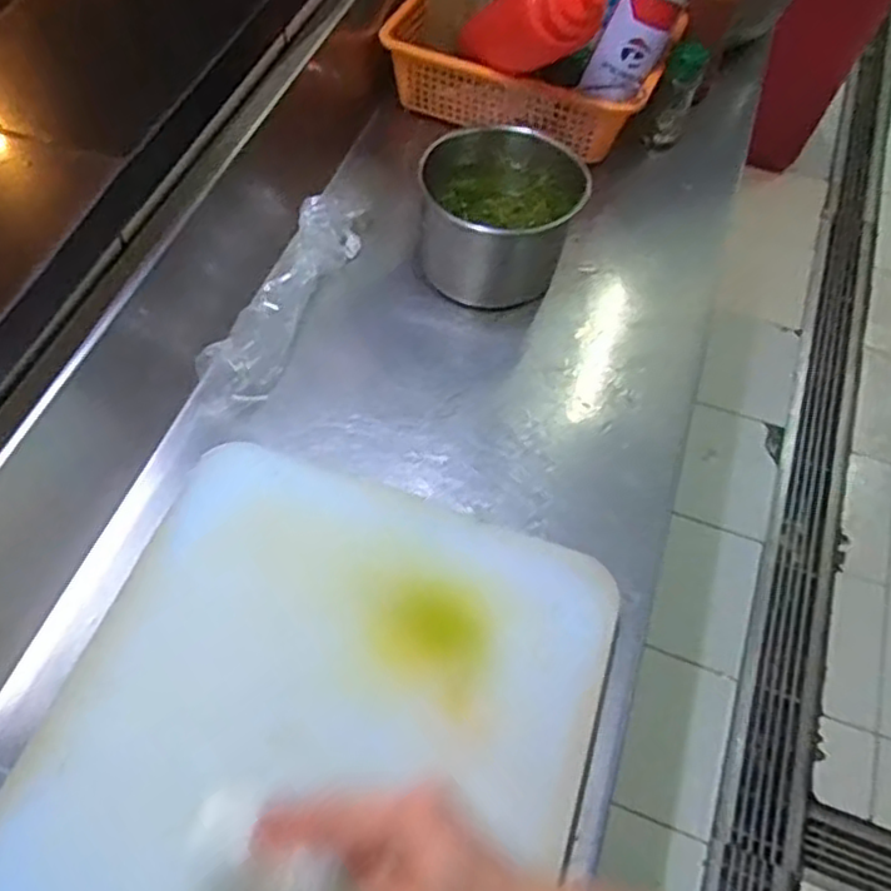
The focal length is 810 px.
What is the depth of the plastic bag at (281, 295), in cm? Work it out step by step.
Edge pixels: (355, 201), (210, 414)
Actual size ≈ 25.1 cm
Apparent size = √((355 − 210)² + (414 − 201)²) = 258 px
Depth = focal length × actual size / apparent size = 810 × 25.1 / 258 = 78.8 cm
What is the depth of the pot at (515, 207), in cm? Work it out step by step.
Edge pixels: (500, 125), (500, 311)
Actual size ≈ 18.3 cm
Apparent size = 311 − 125 = 186 px
Depth = focal length × actual size / apparent size = 810 × 18.3 / 186 = 79.7 cm
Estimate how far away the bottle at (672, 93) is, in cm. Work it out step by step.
Edge pixels: (696, 39), (656, 151)
Actual size ≈ 13.4 cm
Apparent size = √((696 − 656)² + (151 − 39)²) = 119 px
Depth = focal length × actual size / apparent size = 810 × 13.4 / 119 = 91.2 cm
